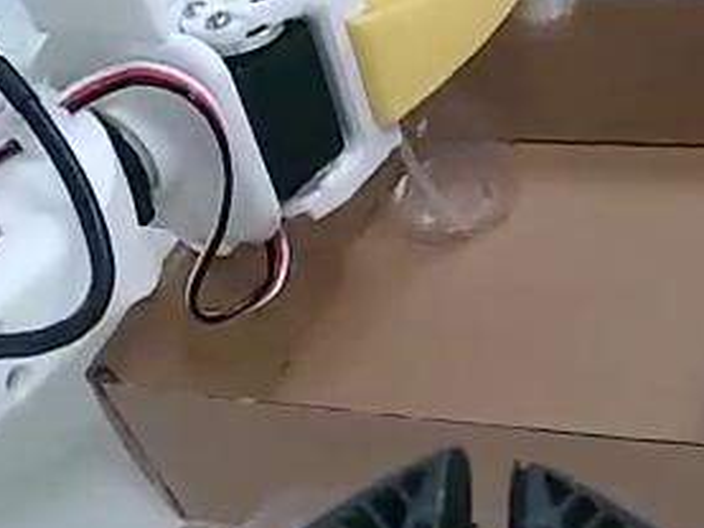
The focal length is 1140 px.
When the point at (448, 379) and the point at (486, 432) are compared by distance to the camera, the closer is the point at (486, 432).
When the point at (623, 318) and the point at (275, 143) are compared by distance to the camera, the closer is the point at (275, 143).
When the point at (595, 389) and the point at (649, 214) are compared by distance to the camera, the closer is the point at (595, 389).
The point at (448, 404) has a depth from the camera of 29.7 centimetres.
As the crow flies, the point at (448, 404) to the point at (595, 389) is 3.9 centimetres.
